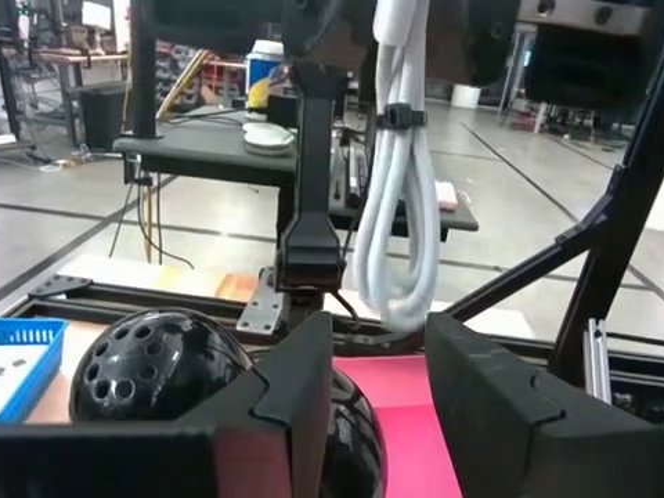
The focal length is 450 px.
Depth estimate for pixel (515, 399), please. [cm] Approximately 6.4 cm.
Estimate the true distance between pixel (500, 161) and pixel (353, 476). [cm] Roughly 531.7 cm in a straight line.
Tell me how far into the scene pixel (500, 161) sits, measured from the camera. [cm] Somewhere near 505.5 cm.
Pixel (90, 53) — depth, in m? Maybe 4.074 m.
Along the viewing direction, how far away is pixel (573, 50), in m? Roughly 0.157 m.
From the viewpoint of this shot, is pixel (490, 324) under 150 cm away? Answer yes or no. Yes
